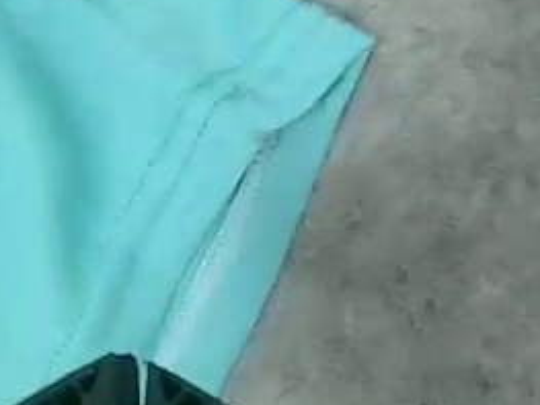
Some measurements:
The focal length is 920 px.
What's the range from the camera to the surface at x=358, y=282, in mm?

I'd estimate 218 mm.

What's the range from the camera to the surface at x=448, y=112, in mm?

I'd estimate 224 mm.

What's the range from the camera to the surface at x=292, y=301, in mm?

I'd estimate 214 mm.

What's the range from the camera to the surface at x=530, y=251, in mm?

I'd estimate 229 mm.

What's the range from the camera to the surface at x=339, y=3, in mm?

I'd estimate 217 mm.

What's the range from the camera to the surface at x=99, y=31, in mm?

I'd estimate 203 mm.

